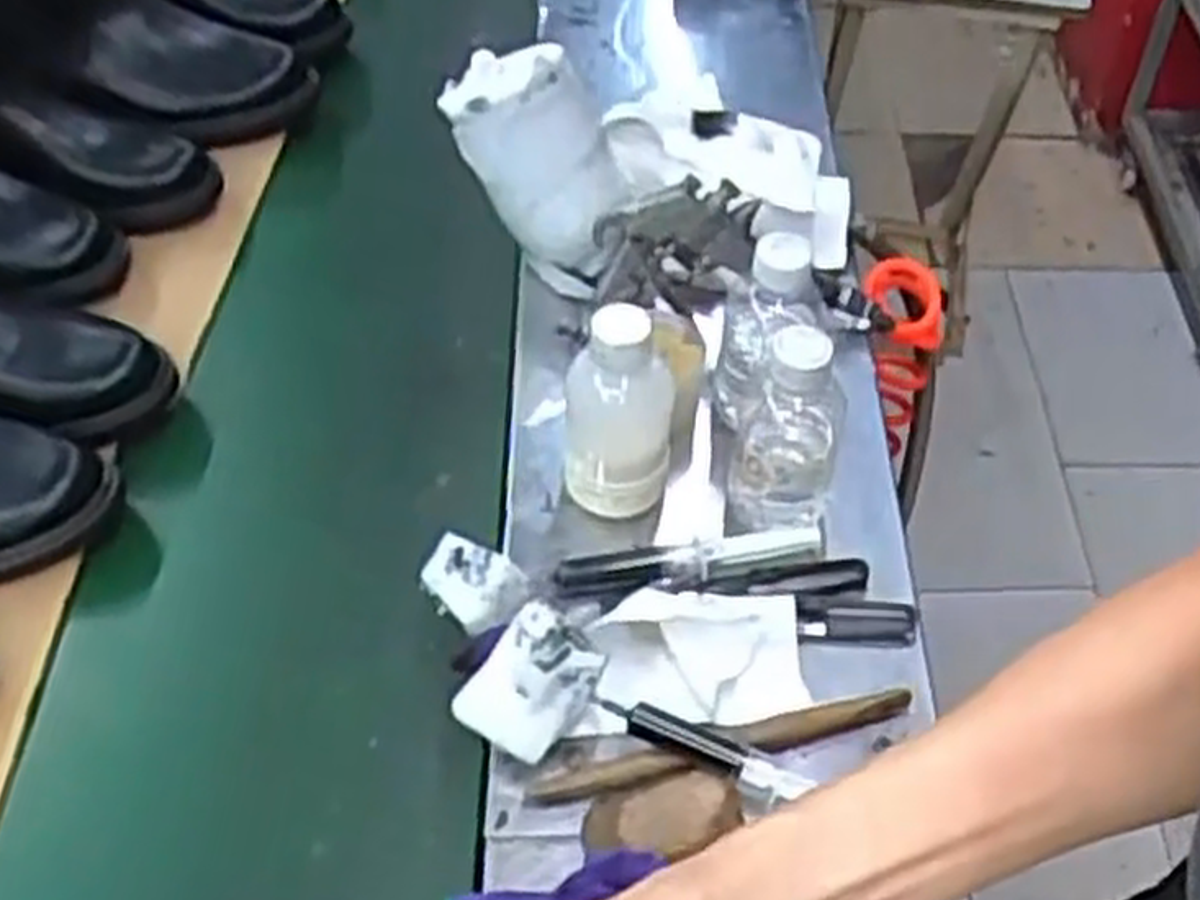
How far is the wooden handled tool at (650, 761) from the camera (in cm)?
65.4
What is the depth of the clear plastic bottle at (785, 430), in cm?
72.4
